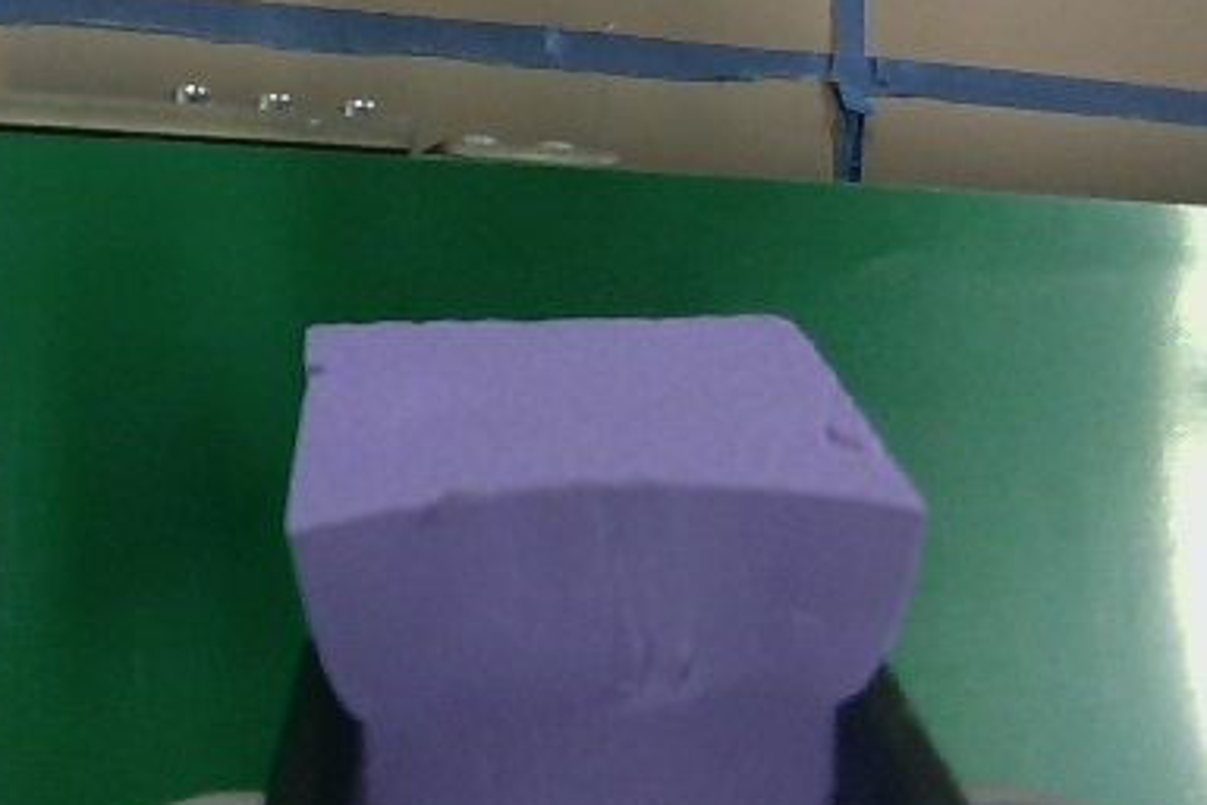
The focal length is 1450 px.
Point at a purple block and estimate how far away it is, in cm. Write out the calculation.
Position in the image: (605, 555)
Opposite edges: (315, 633), (891, 633)
Size in pixels = 891 - 315 = 576 px
Actual size ≈ 5.4 cm
Distance = focal length × actual size / size in pixels = 1450 × 5.4 / 576 = 13.6 cm
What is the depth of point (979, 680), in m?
0.27
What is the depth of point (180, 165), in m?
0.23
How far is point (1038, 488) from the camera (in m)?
0.28
